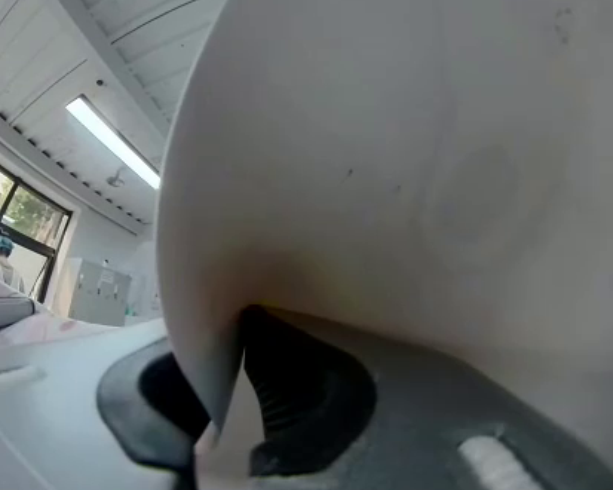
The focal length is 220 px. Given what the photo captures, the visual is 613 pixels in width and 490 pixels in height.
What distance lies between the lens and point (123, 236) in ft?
9.300

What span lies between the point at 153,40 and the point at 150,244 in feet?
11.557

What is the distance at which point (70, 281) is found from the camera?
168.3 centimetres

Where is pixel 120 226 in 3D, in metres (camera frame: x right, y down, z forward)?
(-2.882, -0.169, 2.748)

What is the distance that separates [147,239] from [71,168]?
178.1 cm

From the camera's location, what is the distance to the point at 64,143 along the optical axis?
128.6 cm

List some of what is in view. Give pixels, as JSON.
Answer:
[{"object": "tablecloth", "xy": [450, 122]}]

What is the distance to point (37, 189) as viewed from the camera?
4.735 ft

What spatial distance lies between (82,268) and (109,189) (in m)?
1.140

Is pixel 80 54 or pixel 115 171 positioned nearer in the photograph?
pixel 80 54

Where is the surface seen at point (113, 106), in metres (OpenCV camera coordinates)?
(-1.532, -1.089, 1.132)

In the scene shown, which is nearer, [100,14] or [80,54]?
[100,14]

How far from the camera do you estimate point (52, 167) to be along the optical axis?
143.7cm

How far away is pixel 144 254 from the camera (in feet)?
10.810

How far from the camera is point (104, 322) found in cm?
203.7

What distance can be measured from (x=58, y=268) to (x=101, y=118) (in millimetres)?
2229

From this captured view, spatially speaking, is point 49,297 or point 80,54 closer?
point 80,54

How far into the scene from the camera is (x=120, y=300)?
2.327 meters
